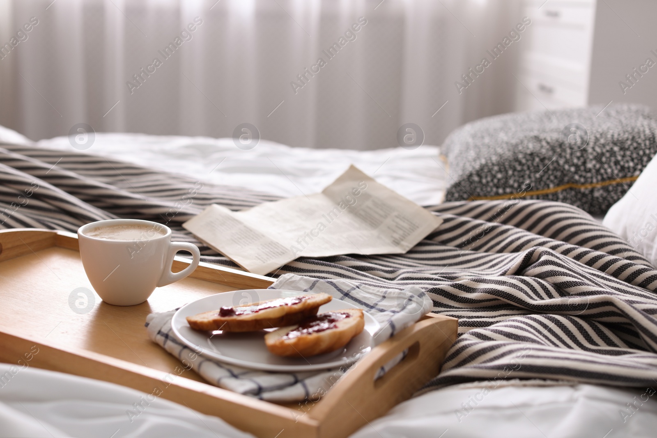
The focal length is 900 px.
Question: Before I go further, how long is the white round plate? A rough figure will do. Tell me briefly.
Answer: Probably 189 millimetres.

Question: What's the span of the folded newspaper along its longest direction? A rough figure will do. Tell me briefly.
Answer: 362 millimetres, roughly.

Question: The toasted bread slice seen at (260, 315) length? A rough figure will do. Tell me briefly.
Answer: 134 millimetres, roughly.

Question: Which has the larger depth value, the white checkered napkin or the folded newspaper? Tell me briefly.
Answer: My answer is the folded newspaper.

Question: Judging by the image, how wide do you think the white ceramic cup is? A rough figure will do. Tell me briefly.
Answer: Probably around 122 millimetres.

Question: How far from the camera would you say the toasted bread slice seen at (260, 315) is? A rough figure will do. Answer in a sentence.
Answer: The camera is 833 millimetres from the toasted bread slice seen at (260, 315).

Question: Guess how far the white round plate is from the lens. A rough figure will do. Tell me briefly.
Answer: About 848 millimetres.

